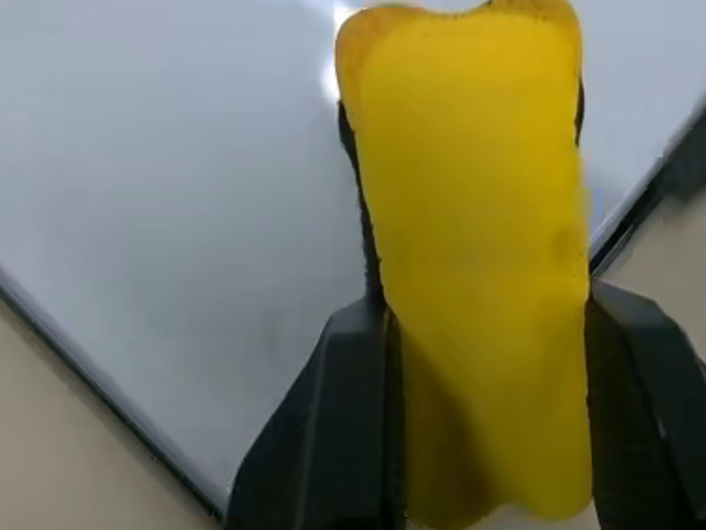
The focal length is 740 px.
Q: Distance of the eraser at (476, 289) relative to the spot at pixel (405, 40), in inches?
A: The distance is about 1.3 inches.
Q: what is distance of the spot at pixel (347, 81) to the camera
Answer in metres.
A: The depth is 0.098 metres.
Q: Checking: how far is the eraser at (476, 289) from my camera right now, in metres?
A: Around 0.089 metres.
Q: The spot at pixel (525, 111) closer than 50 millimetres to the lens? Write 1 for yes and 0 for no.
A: 0
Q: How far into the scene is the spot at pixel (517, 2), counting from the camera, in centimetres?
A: About 9.7 centimetres.
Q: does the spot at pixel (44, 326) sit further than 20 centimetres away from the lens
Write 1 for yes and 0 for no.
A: 0
